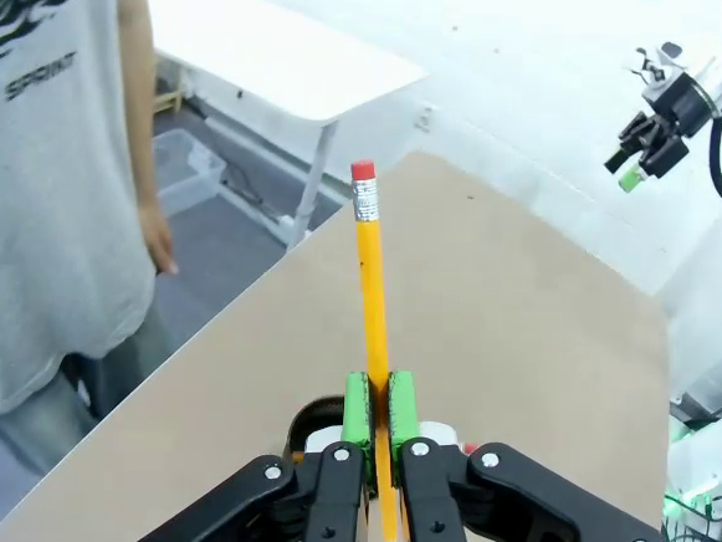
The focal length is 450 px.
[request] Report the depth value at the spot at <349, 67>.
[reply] 1.0 m
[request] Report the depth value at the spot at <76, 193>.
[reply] 0.4 m
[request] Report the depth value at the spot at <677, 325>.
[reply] 1.7 m
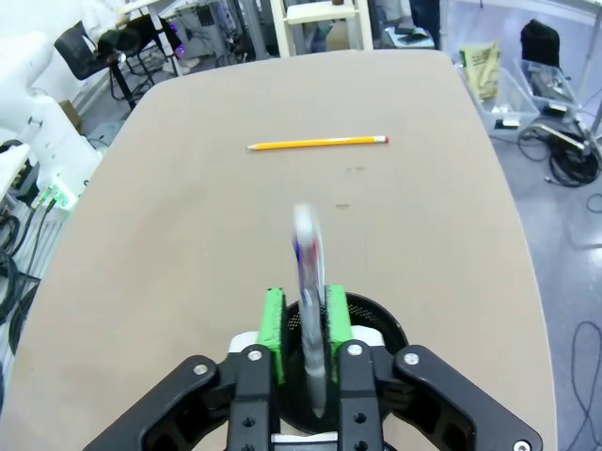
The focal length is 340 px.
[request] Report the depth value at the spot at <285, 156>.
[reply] 0.4 m
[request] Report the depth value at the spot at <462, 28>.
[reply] 2.5 m
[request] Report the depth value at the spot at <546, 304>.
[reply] 1.0 m
